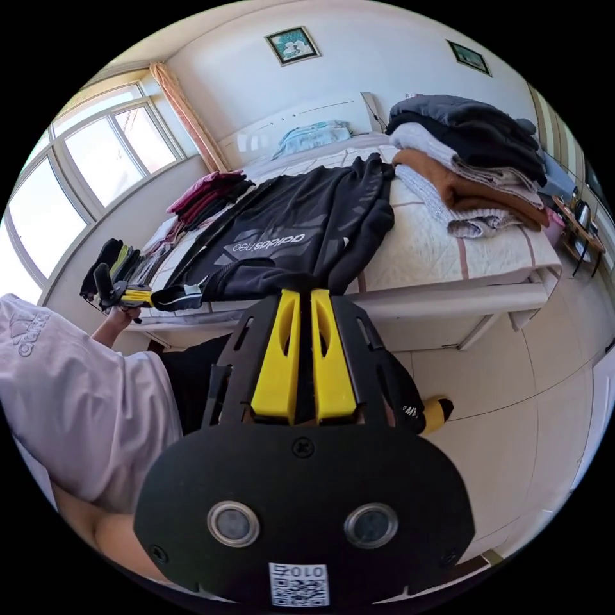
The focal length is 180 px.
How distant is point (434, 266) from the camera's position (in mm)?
318

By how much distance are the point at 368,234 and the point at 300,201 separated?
1.147 feet

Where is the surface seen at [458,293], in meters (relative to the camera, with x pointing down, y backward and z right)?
(-0.048, -0.338, 0.360)

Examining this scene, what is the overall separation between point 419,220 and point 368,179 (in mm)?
284

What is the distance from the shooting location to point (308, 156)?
49.60 inches

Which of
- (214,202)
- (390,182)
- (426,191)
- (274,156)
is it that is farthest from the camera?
(274,156)

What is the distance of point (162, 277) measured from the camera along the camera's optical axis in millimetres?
702

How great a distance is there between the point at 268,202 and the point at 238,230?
0.20 m

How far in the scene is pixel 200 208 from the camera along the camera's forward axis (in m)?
0.79

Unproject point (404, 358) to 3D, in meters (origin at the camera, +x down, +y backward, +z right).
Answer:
(0.247, -0.884, 0.531)

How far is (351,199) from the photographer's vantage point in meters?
0.45

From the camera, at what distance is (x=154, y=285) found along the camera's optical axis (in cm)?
69.6

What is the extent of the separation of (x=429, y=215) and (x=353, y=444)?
1.572 ft

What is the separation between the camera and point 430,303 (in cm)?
37.7

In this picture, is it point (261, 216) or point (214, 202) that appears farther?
point (214, 202)

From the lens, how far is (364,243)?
1.147 feet

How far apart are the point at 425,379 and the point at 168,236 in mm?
1729

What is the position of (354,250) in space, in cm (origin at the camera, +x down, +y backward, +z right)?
(-12.9, -35.1, 9.7)

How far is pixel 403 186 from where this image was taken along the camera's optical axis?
0.45 metres

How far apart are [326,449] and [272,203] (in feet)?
2.60

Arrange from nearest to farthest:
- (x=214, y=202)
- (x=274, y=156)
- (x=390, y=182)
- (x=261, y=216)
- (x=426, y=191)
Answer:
1. (x=426, y=191)
2. (x=390, y=182)
3. (x=261, y=216)
4. (x=214, y=202)
5. (x=274, y=156)

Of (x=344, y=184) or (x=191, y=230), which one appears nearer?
(x=344, y=184)
